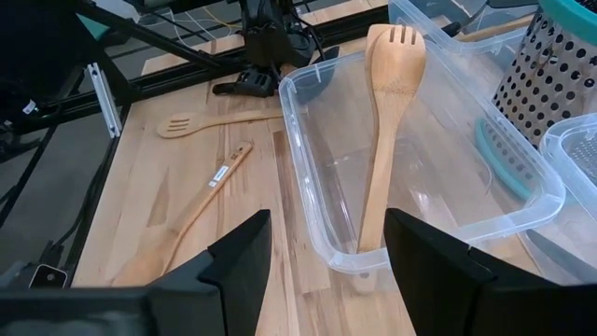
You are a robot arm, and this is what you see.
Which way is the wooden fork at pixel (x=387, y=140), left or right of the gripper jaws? Easy: right.
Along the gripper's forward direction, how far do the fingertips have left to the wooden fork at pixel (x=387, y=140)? 22.7 cm forward.
